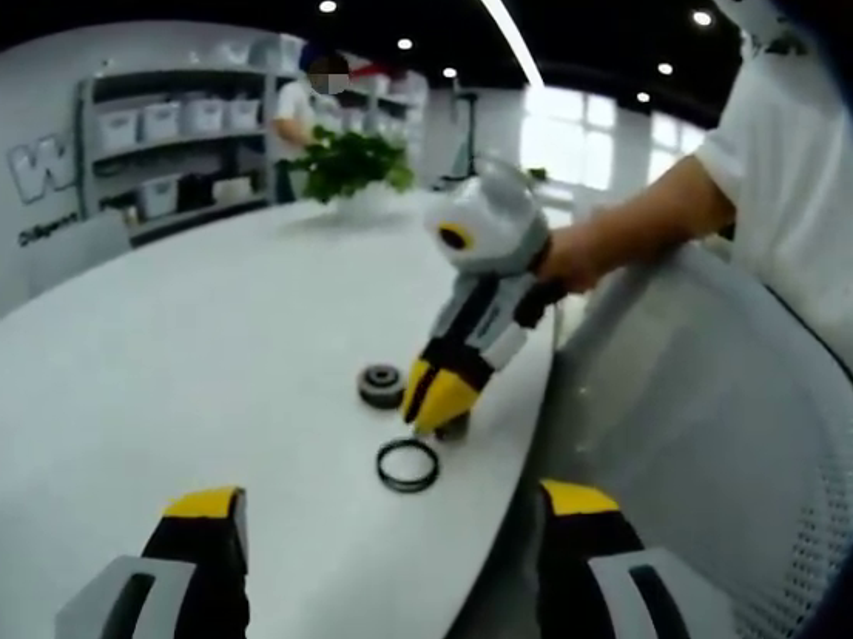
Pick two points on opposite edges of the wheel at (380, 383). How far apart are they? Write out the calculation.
Physical size ~ 3.9 cm
Endpoints: (380, 365), (380, 408)
Apparent size = 408 - 365 = 43 px
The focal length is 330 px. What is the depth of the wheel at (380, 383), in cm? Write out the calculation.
Distance = focal length * physical size / apparent size = 330 * 3.9 / 43 = 29.9 cm
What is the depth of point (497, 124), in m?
4.100
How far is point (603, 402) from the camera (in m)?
0.233
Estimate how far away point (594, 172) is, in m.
3.572
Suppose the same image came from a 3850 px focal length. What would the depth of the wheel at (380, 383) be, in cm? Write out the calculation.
Distance = focal length * physical size / apparent size = 3850 * 3.9 / 43 = 349.2 cm
